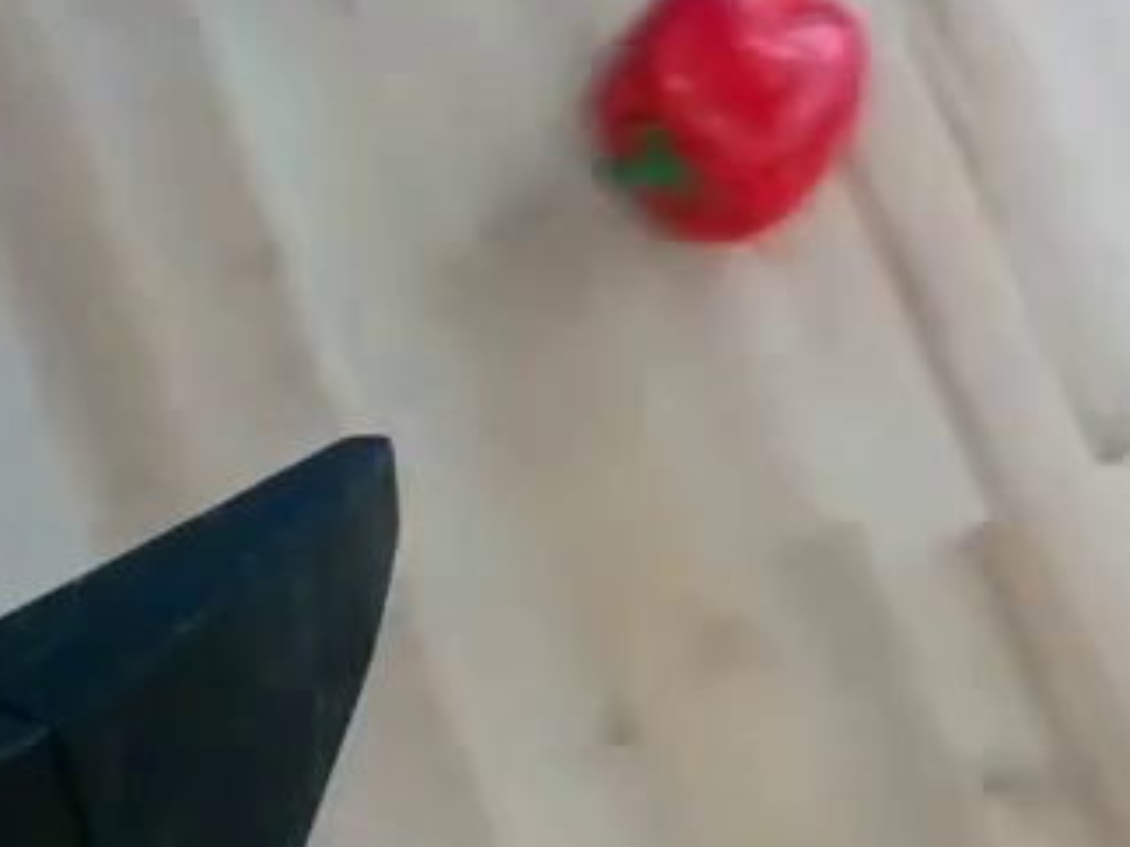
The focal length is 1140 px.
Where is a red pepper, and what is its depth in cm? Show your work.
Position in the image: (729, 85)
Endpoints: (643, 15), (821, 178)
Span in the image = √((821 - 643)² + (178 - 15)²) = 241 px
Physical span ≈ 6.8 cm
Distance from the camera = focal length · physical span / span in the image = 1140 · 6.8 / 241 = 32.2 cm
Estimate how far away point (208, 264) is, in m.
0.346
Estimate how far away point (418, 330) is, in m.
0.353
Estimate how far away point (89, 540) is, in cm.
32.6
